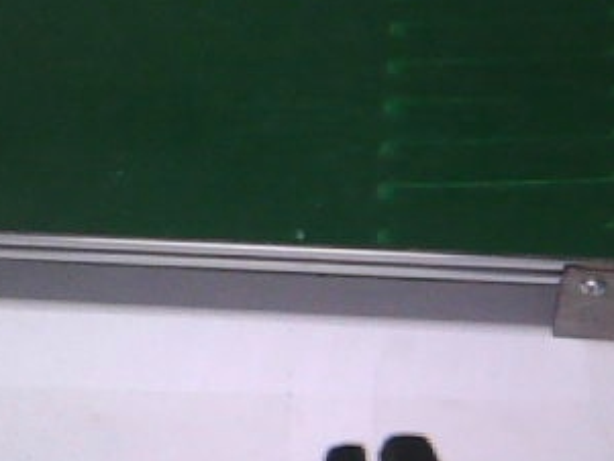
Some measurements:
What's the extra depth of the spot at [1, 427] beyond the spot at [517, 243]? Write numbers in words.
Seven centimetres

What's the extra depth of the spot at [237, 378] beyond the spot at [429, 182]? Write numbers in words.
Six centimetres

What's the extra depth of the spot at [194, 3] beyond the spot at [480, 253]? Write numbers in words.
Five centimetres

Please estimate how far the green belt located at [133, 45] lies from the spot at [11, 341]. Write numbers in words.
Twelve centimetres

Could you work out the distance between the spot at [429, 182] and the spot at [194, 3]? Write numbers in words.
Ten centimetres

What's the camera's distance to the green belt located at [133, 45]? Write numbers in words.
Thirty-four centimetres

Estimate depth: the spot at [11, 341]. Write numbers in words.
Thirty-eight centimetres

Tell me how far it is between the spot at [237, 378] and the spot at [517, 243]. Write numbers in words.
Twelve centimetres

